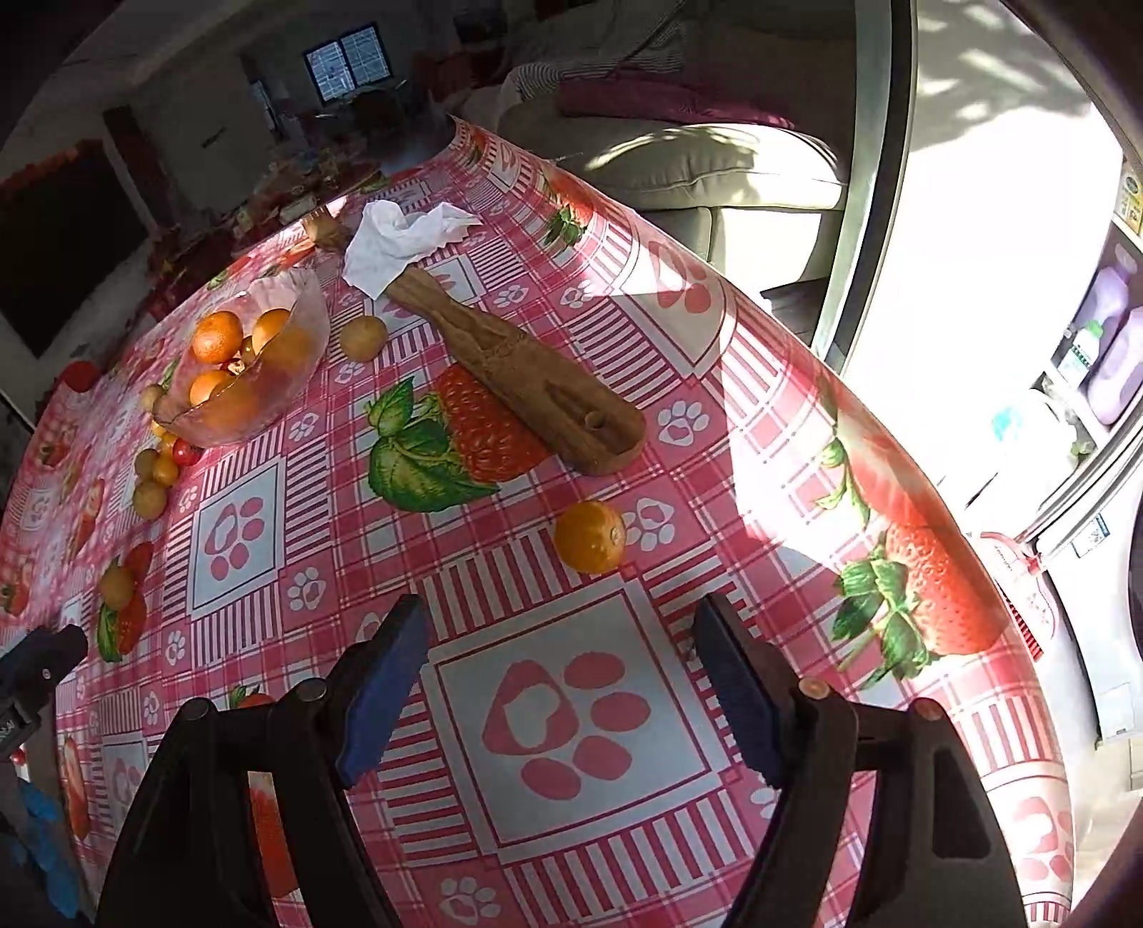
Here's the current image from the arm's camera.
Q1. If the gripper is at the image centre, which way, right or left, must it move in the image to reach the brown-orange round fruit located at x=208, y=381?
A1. left

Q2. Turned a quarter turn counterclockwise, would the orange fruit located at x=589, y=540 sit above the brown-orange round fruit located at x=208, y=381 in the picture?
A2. yes

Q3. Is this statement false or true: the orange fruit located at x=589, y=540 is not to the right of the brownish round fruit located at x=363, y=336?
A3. false

